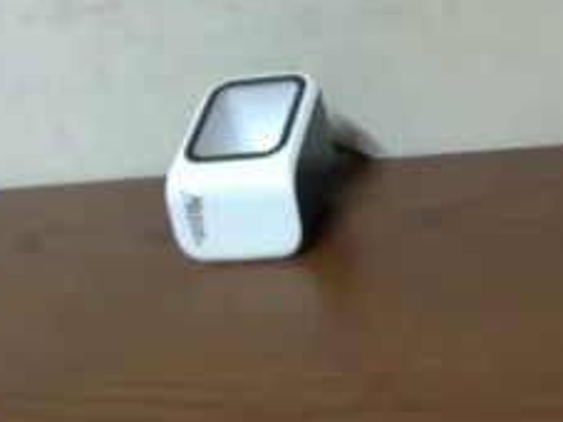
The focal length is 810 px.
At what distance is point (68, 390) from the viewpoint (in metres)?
0.466

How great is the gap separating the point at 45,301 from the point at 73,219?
13.0cm

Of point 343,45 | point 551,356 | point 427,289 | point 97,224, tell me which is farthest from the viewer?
point 97,224

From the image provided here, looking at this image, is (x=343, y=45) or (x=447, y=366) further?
(x=343, y=45)

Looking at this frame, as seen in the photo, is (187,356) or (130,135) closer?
(187,356)

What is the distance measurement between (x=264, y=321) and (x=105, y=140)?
0.312 meters

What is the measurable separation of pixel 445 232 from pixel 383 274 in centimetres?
5.6

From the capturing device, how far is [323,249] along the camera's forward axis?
0.536 meters

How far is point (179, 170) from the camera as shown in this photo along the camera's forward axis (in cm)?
55.0

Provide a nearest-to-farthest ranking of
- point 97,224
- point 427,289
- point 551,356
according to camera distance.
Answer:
point 551,356, point 427,289, point 97,224

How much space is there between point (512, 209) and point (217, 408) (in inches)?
9.18

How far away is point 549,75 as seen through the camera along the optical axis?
0.570 meters

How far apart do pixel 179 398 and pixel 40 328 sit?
0.468ft

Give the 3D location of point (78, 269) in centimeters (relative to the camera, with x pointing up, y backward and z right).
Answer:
(-4.1, -60.1, -13.5)

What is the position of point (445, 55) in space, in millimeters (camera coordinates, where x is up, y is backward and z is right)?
(115, -593, 121)

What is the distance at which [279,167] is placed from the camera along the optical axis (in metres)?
0.517

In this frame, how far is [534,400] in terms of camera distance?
0.350 metres

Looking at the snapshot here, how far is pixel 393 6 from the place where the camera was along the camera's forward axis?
1.934ft

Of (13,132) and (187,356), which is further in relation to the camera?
(13,132)

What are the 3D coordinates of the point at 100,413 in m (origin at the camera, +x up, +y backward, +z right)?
(-0.104, -0.438, -0.089)

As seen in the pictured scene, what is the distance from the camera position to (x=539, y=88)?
22.72 inches

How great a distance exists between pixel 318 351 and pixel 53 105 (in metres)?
0.393

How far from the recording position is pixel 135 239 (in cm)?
62.5
